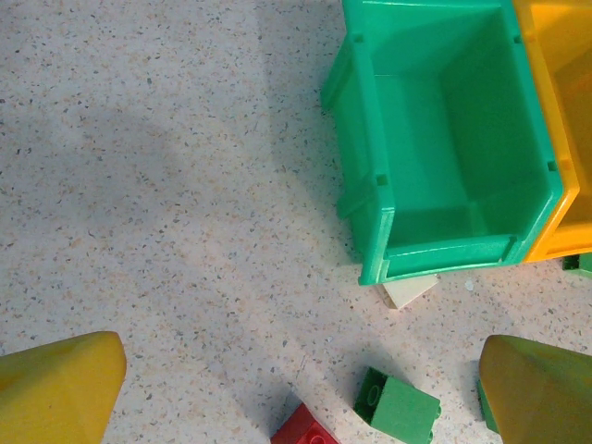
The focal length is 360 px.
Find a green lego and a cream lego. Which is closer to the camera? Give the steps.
Green lego: at (397, 407), depth ≈ 22.0 cm
Cream lego: at (410, 291), depth ≈ 25.9 cm
Depths: 22.0 < 25.9
Answer: green lego
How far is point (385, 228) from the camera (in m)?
0.206
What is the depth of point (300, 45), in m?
0.298
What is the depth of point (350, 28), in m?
0.216
